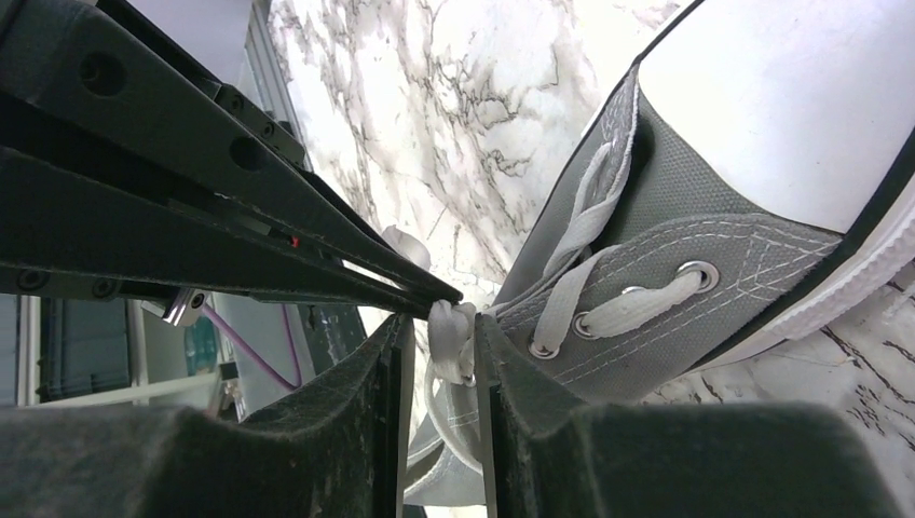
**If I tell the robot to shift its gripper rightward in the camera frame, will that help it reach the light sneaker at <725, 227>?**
yes

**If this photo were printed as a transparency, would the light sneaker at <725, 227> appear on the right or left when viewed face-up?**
right

